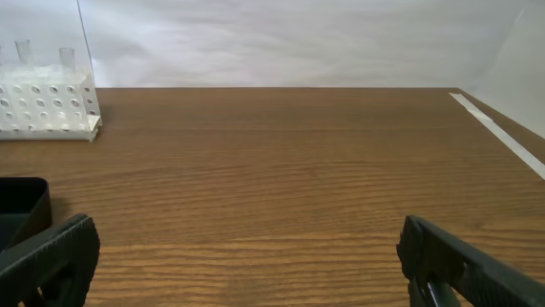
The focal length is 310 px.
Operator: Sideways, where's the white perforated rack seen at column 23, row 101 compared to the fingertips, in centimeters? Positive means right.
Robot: -32
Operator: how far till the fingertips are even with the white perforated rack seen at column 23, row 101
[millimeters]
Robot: 279
